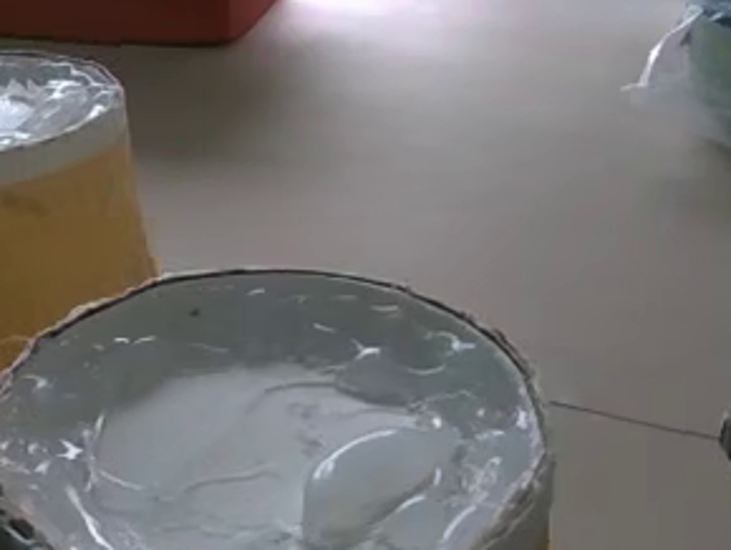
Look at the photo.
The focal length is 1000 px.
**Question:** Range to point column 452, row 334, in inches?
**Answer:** Roughly 3.9 in.

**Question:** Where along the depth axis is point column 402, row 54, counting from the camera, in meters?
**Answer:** 0.447 m or so.

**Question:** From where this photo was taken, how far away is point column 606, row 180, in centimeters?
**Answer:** Approximately 33.2 cm.

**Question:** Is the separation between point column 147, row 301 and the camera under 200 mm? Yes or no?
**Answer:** yes

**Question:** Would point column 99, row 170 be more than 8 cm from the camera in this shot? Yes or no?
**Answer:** yes

